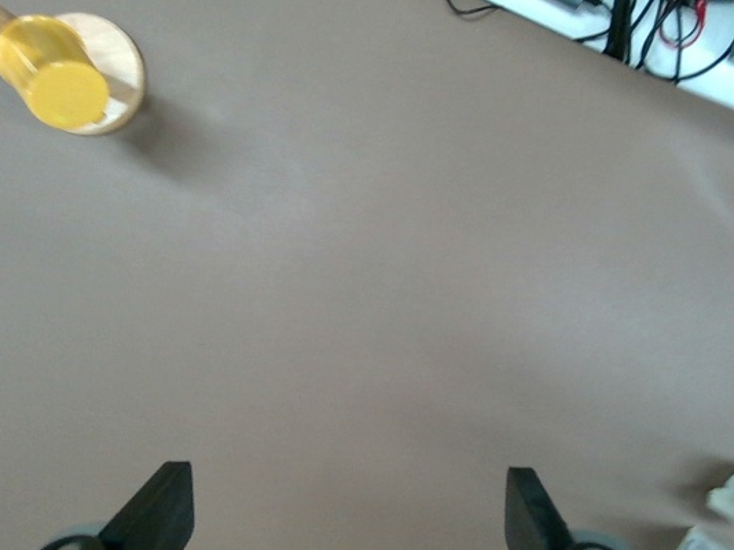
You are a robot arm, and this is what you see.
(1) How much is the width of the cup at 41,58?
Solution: 6.5cm
